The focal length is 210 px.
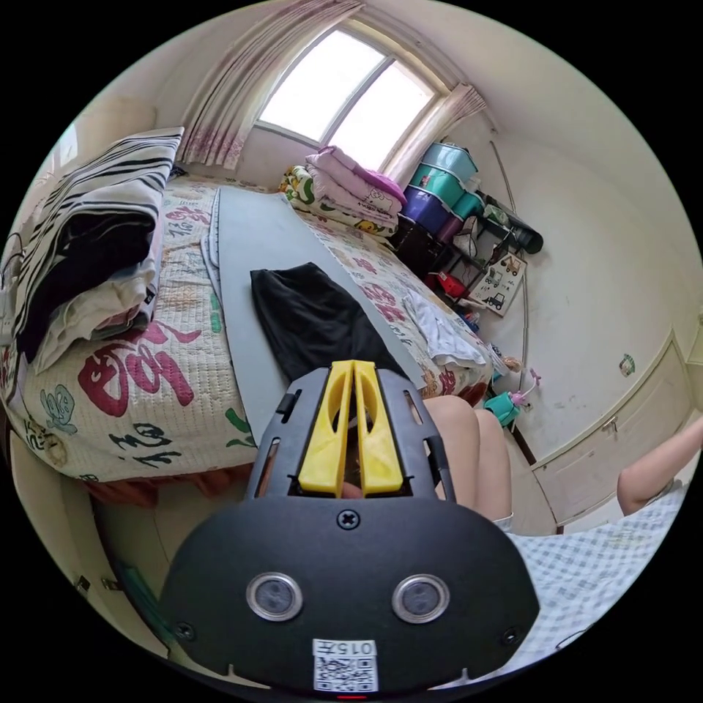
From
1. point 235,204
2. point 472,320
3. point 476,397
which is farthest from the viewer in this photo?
point 472,320

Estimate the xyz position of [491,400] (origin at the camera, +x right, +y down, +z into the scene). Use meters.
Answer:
(1.367, 0.419, 1.732)

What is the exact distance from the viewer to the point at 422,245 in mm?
1910

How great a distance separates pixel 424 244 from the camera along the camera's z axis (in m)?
1.906

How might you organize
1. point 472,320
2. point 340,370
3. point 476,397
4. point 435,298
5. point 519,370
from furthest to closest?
point 472,320 > point 519,370 > point 435,298 > point 476,397 > point 340,370

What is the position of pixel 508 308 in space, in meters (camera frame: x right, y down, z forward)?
(1.692, -0.540, 1.822)

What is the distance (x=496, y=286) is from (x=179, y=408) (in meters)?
2.531

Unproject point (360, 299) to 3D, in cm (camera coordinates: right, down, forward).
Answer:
(2.4, -18.9, 63.9)

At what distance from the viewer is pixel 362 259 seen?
1.011 m

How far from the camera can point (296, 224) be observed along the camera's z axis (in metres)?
0.875

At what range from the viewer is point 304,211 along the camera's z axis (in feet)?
3.908

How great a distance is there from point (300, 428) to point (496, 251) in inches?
87.11

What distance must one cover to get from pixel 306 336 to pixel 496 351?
2024 mm

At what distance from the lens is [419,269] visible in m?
2.122

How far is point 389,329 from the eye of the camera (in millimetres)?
600

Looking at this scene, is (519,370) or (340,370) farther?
(519,370)

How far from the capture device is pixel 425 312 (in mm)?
810

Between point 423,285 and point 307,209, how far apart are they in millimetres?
985

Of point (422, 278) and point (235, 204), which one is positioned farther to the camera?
point (422, 278)

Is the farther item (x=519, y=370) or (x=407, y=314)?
(x=519, y=370)

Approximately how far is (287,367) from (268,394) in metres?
0.056

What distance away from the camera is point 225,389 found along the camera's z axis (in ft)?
0.853

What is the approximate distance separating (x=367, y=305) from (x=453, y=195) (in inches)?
79.34
